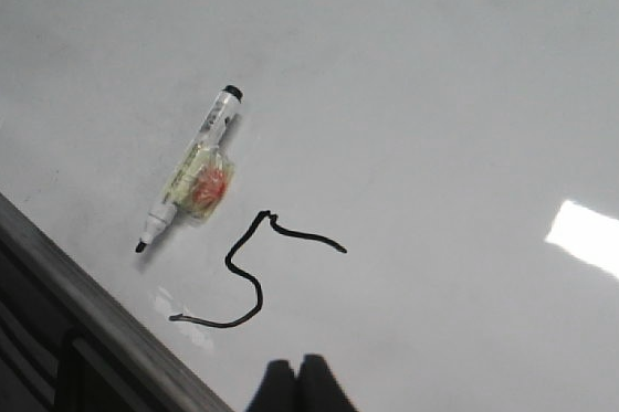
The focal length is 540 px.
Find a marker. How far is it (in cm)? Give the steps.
Location: (195, 188)
Opposite edges: (178, 165), (223, 192)
Size in pixels = √((223 - 178)² + (192 - 165)²) = 52 px
Real size ≈ 3.6 cm
Distance from the camera = focal length · real size / size in pixels = 540 · 3.6 / 52 = 37.4 cm
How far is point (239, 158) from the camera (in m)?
0.385
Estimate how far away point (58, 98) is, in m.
0.464
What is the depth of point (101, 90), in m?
0.453
